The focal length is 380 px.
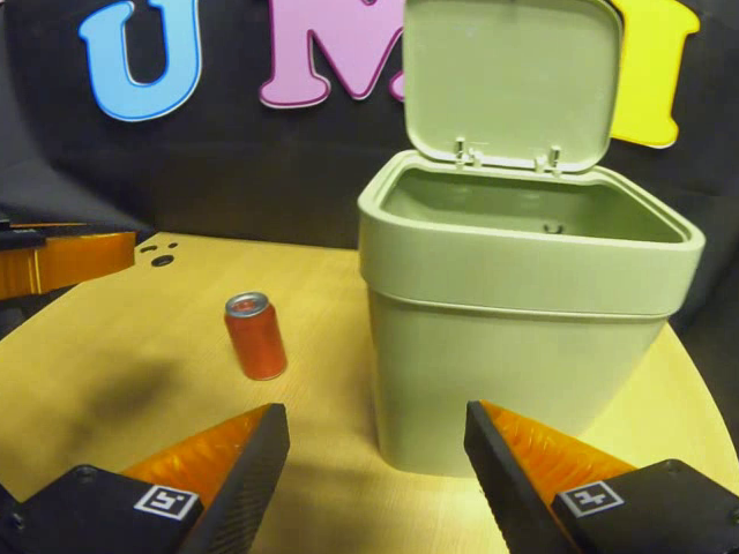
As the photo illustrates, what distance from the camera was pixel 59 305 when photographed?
571 millimetres

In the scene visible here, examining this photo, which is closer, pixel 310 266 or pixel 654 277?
pixel 654 277

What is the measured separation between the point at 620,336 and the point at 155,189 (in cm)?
85.8

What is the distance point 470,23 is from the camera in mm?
231

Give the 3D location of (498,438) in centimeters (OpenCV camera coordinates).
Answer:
(4.4, 6.4, 11.2)

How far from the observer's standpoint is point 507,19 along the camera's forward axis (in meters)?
0.22

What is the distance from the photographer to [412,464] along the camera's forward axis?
1.014 ft

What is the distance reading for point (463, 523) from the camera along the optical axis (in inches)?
10.23

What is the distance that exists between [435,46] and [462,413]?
0.33 meters

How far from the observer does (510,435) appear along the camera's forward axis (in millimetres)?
113

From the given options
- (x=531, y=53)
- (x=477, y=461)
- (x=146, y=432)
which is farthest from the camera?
(x=146, y=432)

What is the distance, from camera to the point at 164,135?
59.1 centimetres

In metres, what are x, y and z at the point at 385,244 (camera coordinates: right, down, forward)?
(0.008, -0.018, 0.180)

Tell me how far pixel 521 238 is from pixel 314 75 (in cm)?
47.0

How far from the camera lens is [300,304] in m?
0.61

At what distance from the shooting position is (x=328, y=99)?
1.639 feet

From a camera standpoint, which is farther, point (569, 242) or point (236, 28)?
point (236, 28)

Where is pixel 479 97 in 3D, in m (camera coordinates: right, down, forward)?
(0.097, -0.177, 0.279)

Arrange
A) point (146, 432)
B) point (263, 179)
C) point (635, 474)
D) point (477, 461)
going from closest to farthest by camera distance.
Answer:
point (635, 474) < point (477, 461) < point (146, 432) < point (263, 179)

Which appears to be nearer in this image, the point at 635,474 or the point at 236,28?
the point at 635,474

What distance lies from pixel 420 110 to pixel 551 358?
0.26 metres
